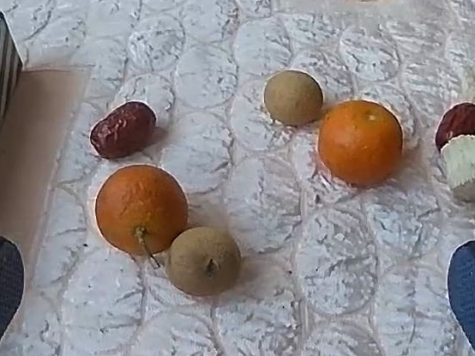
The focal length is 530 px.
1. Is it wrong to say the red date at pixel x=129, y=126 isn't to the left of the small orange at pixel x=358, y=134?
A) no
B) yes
B) yes
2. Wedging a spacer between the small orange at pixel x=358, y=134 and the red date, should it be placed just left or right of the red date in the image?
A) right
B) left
A) right
